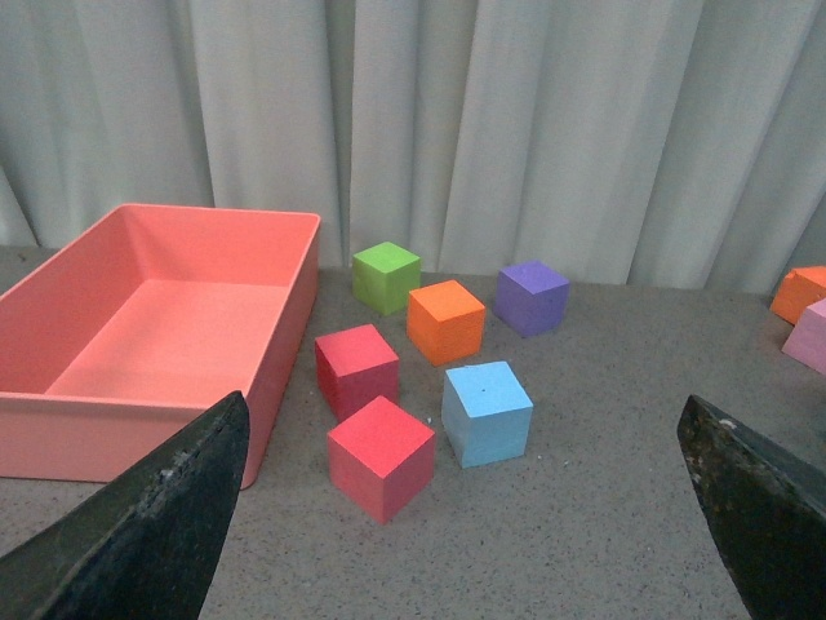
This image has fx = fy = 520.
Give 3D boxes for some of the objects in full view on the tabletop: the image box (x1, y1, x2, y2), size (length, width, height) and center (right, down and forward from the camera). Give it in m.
- pink cube: [328, 397, 435, 524]; [0.062, 0.058, 0.059]; [-0.024, 0.121, 0.398] m
- light blue cube: [441, 362, 533, 468]; [0.060, 0.058, 0.064]; [0.059, 0.094, 0.444] m

